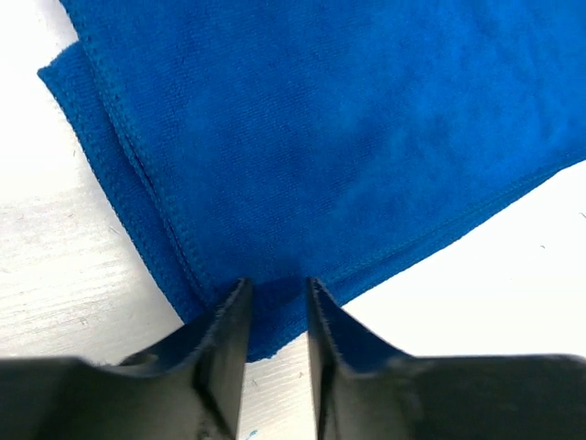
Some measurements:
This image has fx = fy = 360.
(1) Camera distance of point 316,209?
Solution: 6 in
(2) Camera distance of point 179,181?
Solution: 5 in
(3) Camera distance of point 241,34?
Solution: 5 in
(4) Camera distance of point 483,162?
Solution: 7 in
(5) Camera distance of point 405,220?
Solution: 7 in
